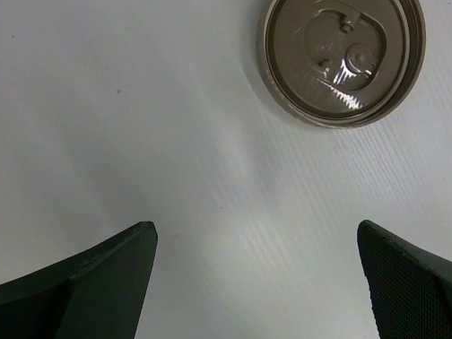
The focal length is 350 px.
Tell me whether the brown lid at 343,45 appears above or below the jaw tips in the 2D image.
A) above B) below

A

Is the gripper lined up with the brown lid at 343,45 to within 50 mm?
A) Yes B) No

B

